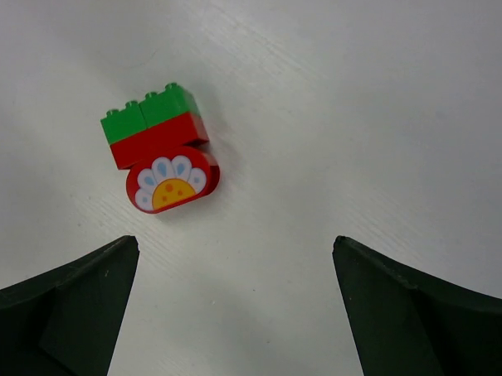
With the gripper as reference, the green brick seen at (121,124) sits to the left.
The gripper's remaining advance to be level with the green brick seen at (121,124) is 4.1 inches.
